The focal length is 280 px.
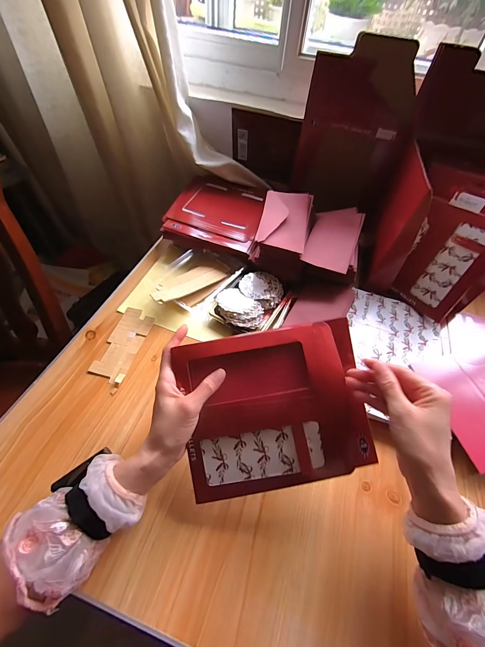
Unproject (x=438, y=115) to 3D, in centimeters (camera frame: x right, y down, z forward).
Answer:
(37.4, -39.5, 53.6)

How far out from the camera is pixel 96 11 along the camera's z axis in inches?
21.79

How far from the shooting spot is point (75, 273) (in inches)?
44.66

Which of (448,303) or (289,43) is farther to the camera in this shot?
(289,43)

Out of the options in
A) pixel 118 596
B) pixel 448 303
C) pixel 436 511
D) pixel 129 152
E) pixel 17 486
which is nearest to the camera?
pixel 436 511

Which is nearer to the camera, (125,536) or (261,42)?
(125,536)

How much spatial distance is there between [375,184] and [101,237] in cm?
97.6

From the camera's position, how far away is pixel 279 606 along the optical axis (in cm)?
31.9

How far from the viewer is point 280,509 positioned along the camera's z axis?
0.375m

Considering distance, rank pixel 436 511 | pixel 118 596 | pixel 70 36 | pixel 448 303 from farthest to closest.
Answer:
pixel 70 36 → pixel 448 303 → pixel 118 596 → pixel 436 511

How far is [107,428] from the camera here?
0.421 m

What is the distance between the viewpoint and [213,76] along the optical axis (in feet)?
2.266

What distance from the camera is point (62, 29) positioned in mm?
576

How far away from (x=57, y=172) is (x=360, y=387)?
113.3cm

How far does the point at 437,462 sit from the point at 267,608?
251 mm

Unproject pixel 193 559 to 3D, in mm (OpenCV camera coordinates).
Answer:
(-59, 283, 338)

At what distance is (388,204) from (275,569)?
25.48 inches

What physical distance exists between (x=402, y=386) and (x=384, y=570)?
0.752ft

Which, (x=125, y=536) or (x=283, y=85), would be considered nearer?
(x=125, y=536)

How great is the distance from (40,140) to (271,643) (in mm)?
1266

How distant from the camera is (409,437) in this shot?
0.935 ft

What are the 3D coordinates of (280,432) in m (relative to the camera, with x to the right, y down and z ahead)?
(0.046, 0.134, 0.346)

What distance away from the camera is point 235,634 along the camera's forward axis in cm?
30.3
